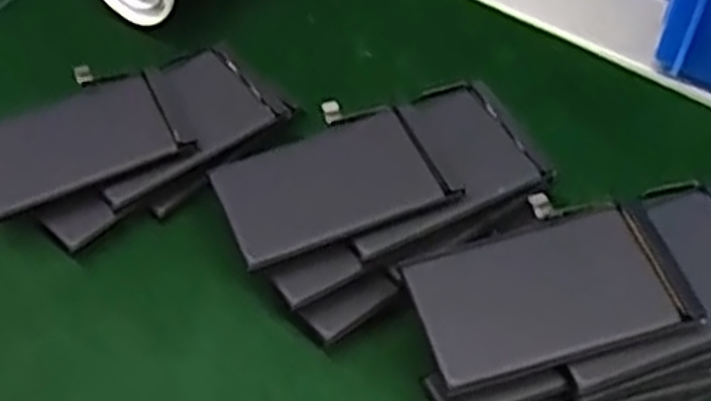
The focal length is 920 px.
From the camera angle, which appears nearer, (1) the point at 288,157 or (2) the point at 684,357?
(2) the point at 684,357

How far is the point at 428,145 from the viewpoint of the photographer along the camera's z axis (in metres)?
0.24

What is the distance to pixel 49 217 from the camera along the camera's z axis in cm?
24.4

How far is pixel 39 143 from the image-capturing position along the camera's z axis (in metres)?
0.25

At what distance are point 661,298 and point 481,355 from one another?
0.04 metres

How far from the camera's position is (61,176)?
0.806ft

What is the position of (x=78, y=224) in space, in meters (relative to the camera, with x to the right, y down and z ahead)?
(-0.076, 0.007, 0.246)

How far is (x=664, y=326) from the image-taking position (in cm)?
20.0

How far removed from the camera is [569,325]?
0.20 metres

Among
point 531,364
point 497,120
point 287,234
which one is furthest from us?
point 497,120

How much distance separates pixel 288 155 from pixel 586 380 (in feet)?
0.31

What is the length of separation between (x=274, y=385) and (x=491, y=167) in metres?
0.08

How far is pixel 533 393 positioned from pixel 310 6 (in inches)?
6.47

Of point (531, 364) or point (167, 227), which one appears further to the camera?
point (167, 227)

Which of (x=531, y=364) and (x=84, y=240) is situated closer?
(x=531, y=364)

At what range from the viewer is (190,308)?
239mm

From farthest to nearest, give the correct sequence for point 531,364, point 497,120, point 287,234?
point 497,120, point 287,234, point 531,364

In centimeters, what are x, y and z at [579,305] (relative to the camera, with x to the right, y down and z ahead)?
(4.9, 2.3, 20.3)

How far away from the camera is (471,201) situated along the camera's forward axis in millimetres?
236

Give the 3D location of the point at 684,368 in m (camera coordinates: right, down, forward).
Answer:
(0.073, 0.038, 0.209)

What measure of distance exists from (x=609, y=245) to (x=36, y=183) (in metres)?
0.15

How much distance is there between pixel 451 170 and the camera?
23.7 centimetres
